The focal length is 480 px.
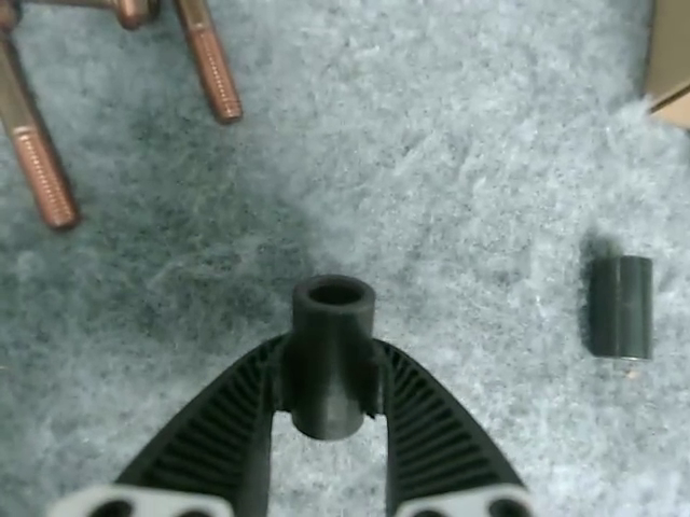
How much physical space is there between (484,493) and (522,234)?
0.11 metres

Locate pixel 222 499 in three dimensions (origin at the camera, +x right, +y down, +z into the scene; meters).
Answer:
(-0.021, 0.038, 0.077)

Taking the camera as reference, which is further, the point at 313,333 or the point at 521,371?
the point at 521,371

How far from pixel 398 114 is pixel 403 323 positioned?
0.239 feet

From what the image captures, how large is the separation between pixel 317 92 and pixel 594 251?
0.11 m

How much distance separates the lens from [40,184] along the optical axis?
0.460 ft

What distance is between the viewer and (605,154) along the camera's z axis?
183 millimetres

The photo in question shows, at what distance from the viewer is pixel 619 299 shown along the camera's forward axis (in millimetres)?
160

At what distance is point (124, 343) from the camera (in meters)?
0.14

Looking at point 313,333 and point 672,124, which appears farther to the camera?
point 672,124

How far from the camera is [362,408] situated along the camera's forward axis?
0.370 feet

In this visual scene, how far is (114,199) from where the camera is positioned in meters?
0.15

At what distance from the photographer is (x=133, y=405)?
0.457 ft

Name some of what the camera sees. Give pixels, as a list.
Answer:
- black sleeve (335, 307)

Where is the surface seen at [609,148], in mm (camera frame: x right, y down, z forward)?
(95, -42, 184)

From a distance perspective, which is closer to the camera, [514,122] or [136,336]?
[136,336]

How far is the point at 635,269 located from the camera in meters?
0.16

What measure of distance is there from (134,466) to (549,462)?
5.12 inches
